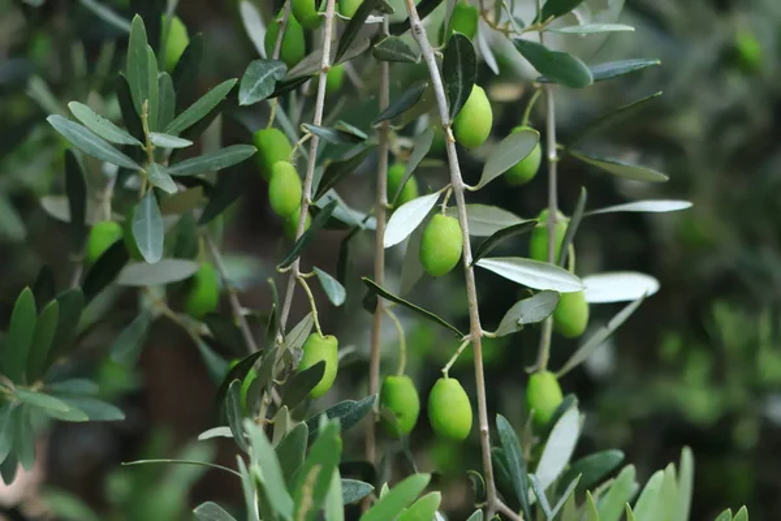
Find the depth of the unripe olive seen at (449, 409).
Answer:
52.0 centimeters
What distance separates the spot at pixel (162, 87) from the camera?
Answer:
53.5 centimeters
depth from camera for the olive stem seen at (379, 254)
Answer:
55.5 centimeters
What is the distance between the camera and the spot at pixel (552, 404)?
Answer:
58.0 centimeters
Checking: how far is the narrow green leaf seen at (76, 202) from my camera right now?
Answer:
62.9 centimeters
The olive stem seen at (379, 254) to the narrow green leaf seen at (76, 202), how far?
Answer:
15.2 centimeters
